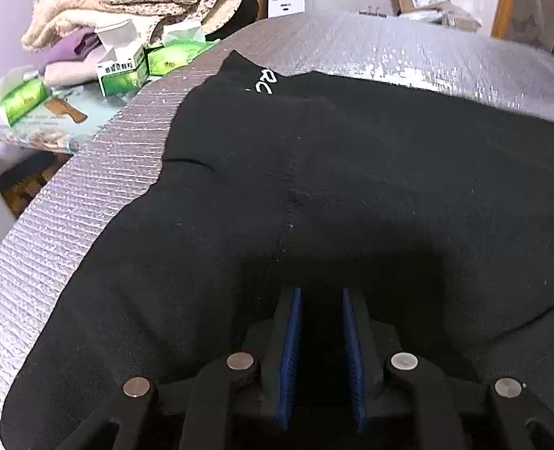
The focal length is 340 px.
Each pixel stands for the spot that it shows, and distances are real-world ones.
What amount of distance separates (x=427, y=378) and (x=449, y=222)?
0.294 feet

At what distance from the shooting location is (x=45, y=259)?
16.2 centimetres

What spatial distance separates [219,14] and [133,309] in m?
0.73

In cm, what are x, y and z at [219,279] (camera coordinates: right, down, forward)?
(-2.2, 2.0, 12.6)

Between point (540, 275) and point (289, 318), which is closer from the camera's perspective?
point (289, 318)

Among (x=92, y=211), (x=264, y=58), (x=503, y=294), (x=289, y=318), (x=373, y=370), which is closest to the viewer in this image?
(x=373, y=370)

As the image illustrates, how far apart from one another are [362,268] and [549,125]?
23.1 centimetres

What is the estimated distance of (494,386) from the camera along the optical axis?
60 millimetres

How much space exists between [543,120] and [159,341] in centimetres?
31.5

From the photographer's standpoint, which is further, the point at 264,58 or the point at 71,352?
the point at 264,58

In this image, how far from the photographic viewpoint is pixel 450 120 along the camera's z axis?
0.20 metres

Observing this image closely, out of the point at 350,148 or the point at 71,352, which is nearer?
the point at 71,352

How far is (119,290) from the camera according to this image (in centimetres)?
11.8

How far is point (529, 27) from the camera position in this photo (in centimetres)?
108.8

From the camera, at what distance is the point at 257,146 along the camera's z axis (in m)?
0.16

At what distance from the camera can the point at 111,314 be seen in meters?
0.11

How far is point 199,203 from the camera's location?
0.474ft

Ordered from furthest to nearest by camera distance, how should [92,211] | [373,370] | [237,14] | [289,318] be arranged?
[237,14] > [92,211] > [289,318] > [373,370]

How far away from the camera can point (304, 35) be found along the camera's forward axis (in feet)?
1.26

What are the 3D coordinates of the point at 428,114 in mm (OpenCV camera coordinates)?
(102, -76, 208)

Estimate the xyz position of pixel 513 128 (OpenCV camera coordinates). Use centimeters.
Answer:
(17.6, -7.2, 20.3)

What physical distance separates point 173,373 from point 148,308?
0.083 ft

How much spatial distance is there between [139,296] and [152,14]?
69.0 centimetres
